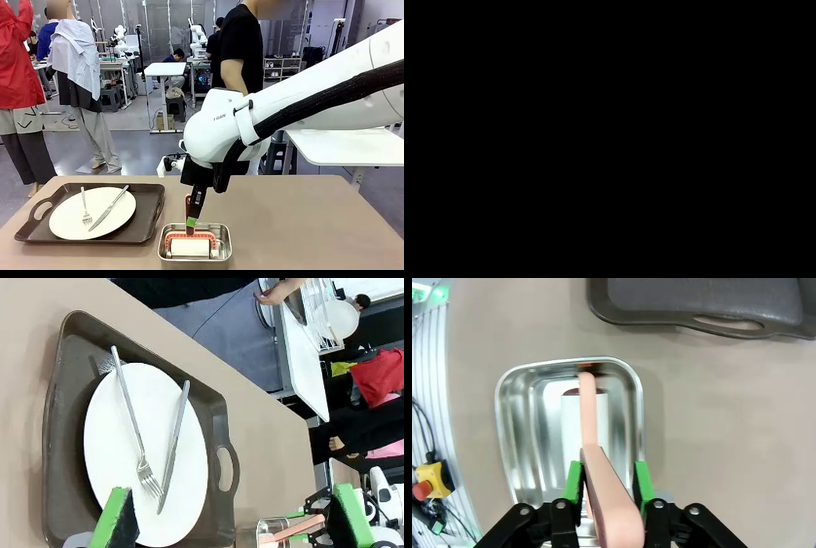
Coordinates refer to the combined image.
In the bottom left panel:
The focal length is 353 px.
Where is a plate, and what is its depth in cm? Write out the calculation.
Position in the image: (127, 449)
Edge pixels: (125, 365), (165, 545)
Span in pixels = √((165 - 125)² + (545 - 365)²) = 184 px
Physical span ≈ 25.1 cm
Distance = focal length · physical span / span in pixels = 353 · 25.1 / 184 = 48.2 cm
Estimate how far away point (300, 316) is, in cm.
167.9
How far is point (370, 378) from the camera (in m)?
2.51
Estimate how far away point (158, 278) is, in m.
1.27
